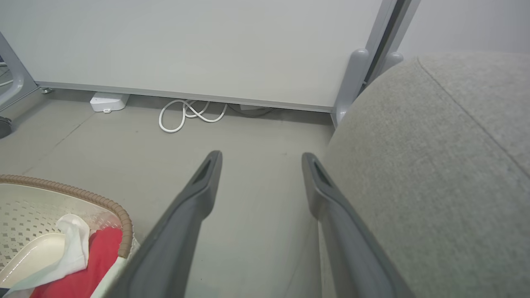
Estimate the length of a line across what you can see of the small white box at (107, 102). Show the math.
Physical size: about 10.1 cm
Endpoints: (90, 101), (125, 104)
Size in the image = sqrt((125 - 90)^2 + (104 - 101)^2) = 35 px
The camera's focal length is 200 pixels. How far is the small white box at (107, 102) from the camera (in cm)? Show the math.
Depth = focal length * physical size / size in the image = 200 * 10.1 / 35 = 57.7 cm
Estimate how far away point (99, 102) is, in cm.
60.7
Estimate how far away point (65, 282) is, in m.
0.220
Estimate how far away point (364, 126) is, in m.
0.197
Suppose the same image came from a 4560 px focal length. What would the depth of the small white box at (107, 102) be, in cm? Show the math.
Depth = focal length * physical size / size in the image = 4560 * 10.1 / 35 = 1315.9 cm
